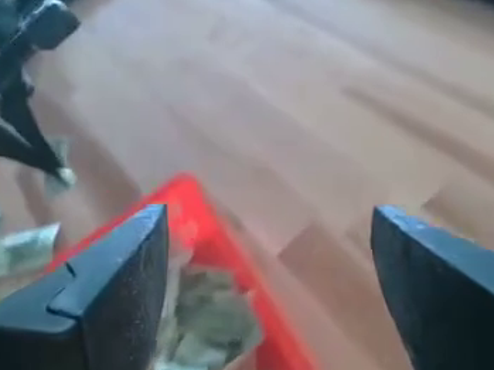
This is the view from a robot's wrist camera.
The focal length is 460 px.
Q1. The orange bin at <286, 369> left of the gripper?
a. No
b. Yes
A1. a

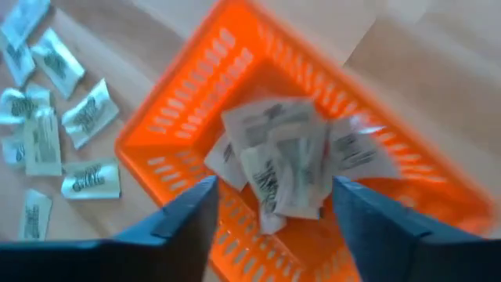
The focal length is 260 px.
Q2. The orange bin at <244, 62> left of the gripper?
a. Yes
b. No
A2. a

